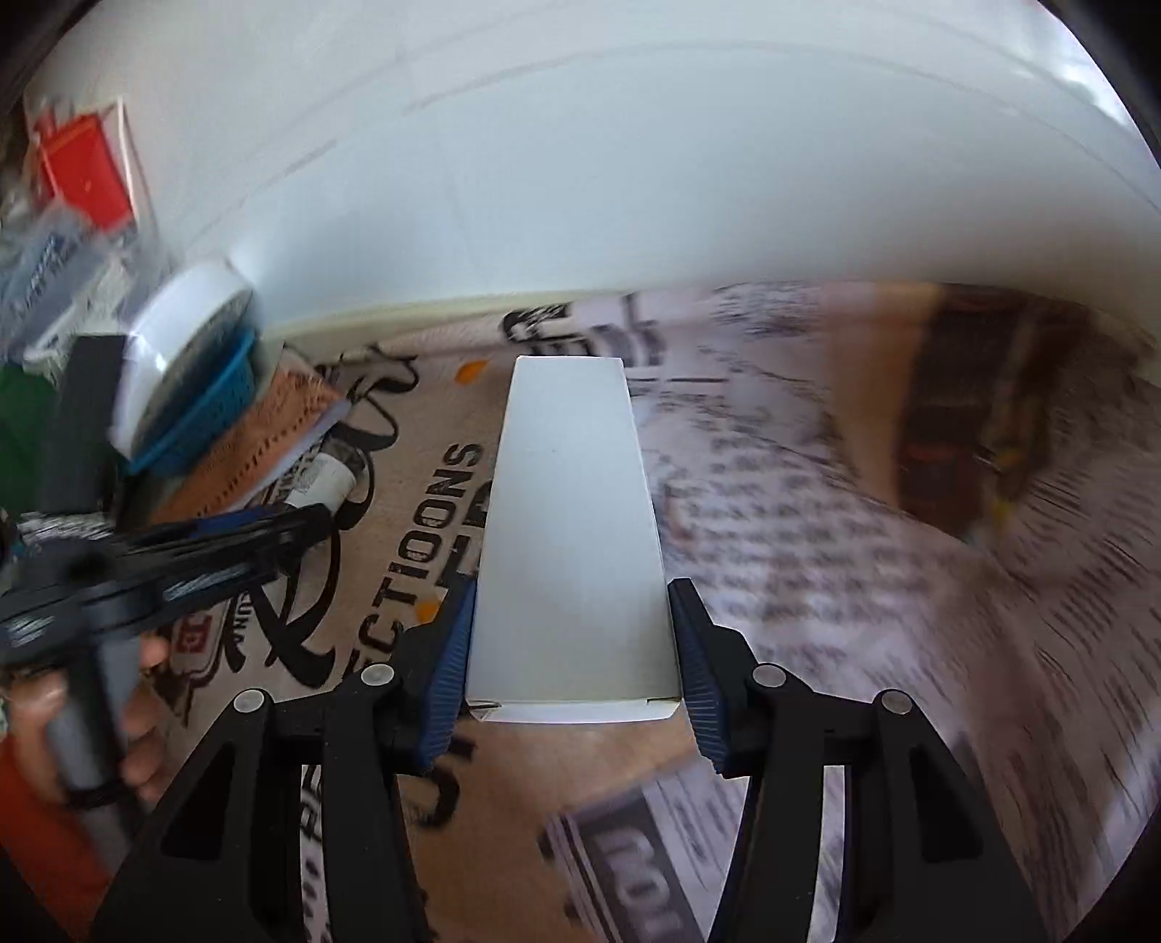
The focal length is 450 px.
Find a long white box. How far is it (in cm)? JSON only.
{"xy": [569, 537], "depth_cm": 13.2}
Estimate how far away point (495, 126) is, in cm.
19.0
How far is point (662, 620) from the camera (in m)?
0.115
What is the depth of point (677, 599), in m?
0.112
